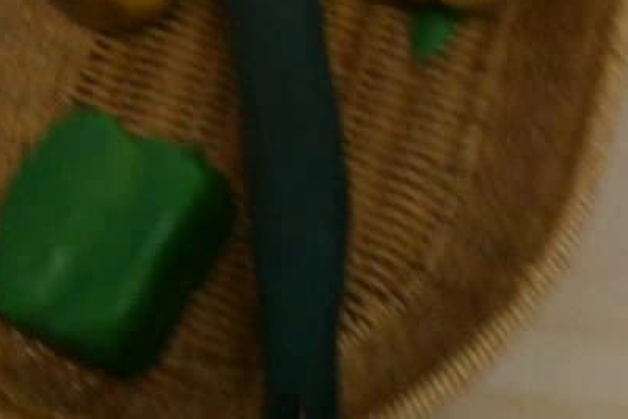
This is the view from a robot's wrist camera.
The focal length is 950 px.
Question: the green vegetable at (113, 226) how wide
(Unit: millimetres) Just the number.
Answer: 73

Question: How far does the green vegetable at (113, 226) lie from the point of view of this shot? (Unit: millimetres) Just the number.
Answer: 313

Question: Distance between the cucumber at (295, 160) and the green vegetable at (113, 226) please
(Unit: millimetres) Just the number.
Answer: 65

